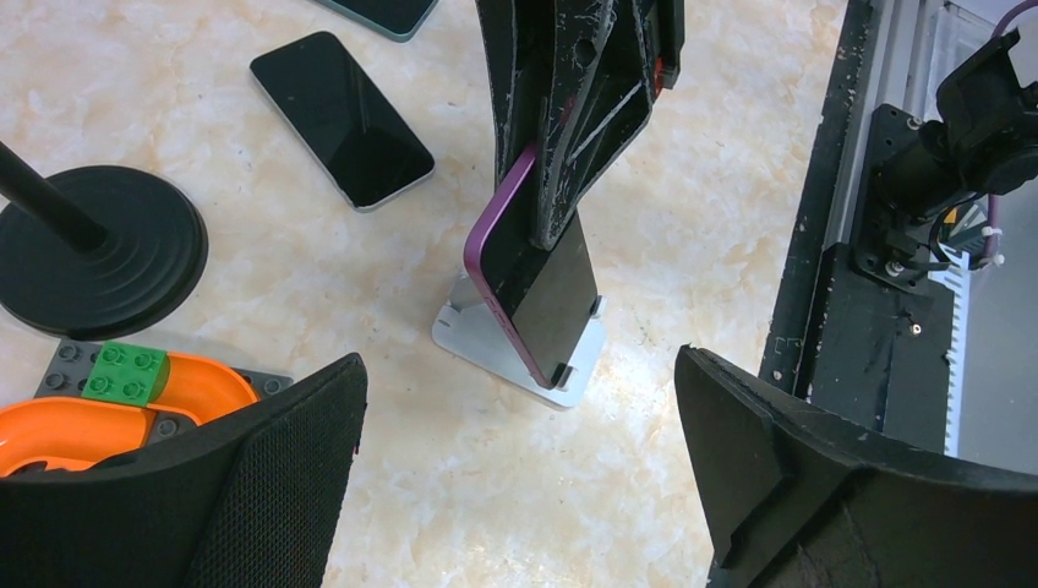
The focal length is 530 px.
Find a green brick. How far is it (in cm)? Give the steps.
Pixel: (127, 379)
Opposite edges: (122, 403), (131, 346)
Size in pixels = sqrt((131 - 122)^2 + (403 - 346)^2) = 58 px
Actual size: about 3.1 cm
Depth = focal length * actual size / size in pixels = 530 * 3.1 / 58 = 28.3 cm
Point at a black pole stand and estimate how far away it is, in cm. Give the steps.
Pixel: (102, 229)
Opposite edges: (77, 339), (110, 167)
Size in pixels = sqrt((110 - 77)^2 + (339 - 167)^2) = 175 px
Actual size: about 11.0 cm
Depth = focal length * actual size / size in pixels = 530 * 11.0 / 175 = 33.3 cm
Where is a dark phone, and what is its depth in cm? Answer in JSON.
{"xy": [358, 137], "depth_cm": 38.5}
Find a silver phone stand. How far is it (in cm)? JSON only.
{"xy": [470, 336], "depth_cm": 35.8}
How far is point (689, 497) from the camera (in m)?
0.355
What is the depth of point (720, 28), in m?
0.519
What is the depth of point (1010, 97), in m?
0.351
